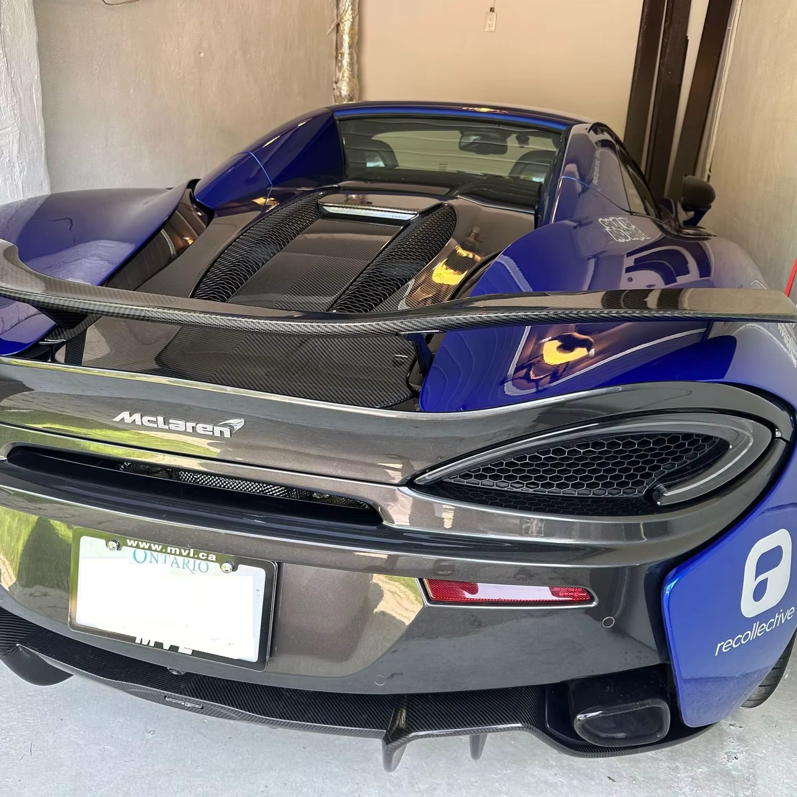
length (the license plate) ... 0.34 meters
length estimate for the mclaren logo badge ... 0.20 meters
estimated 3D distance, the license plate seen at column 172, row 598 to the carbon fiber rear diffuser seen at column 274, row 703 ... 0.26 meters
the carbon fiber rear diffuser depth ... 1.83 meters
